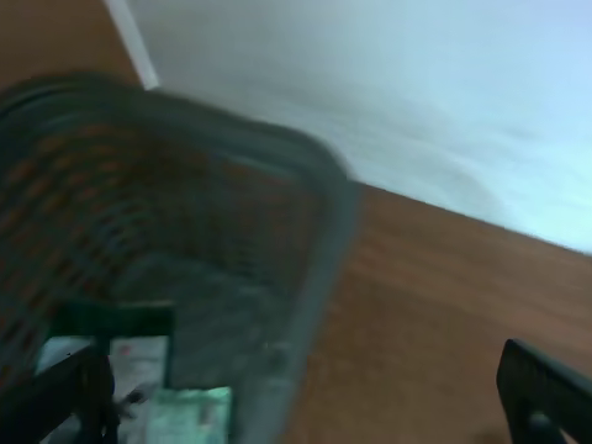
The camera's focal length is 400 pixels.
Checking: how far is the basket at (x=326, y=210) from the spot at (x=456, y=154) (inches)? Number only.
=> 13.0
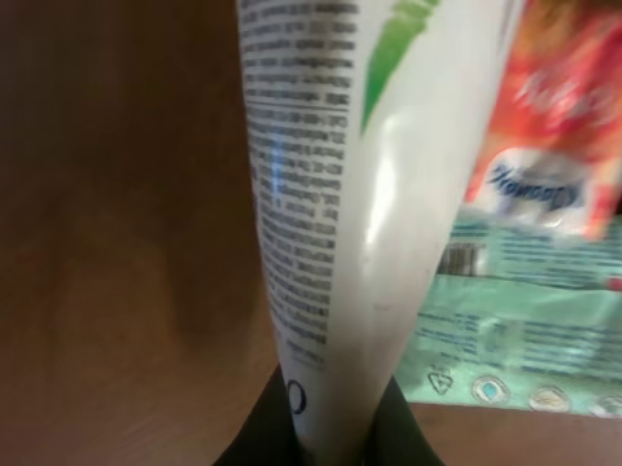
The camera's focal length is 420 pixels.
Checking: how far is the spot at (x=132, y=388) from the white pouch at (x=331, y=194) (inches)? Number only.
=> 8.6
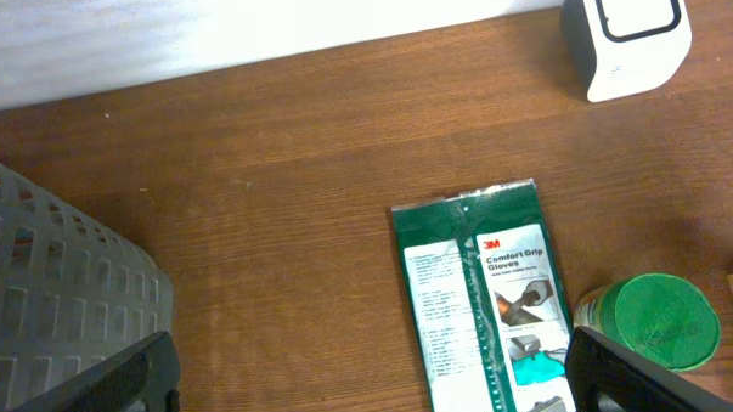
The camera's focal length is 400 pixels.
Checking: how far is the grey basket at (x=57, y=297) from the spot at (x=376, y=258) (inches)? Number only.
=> 9.8
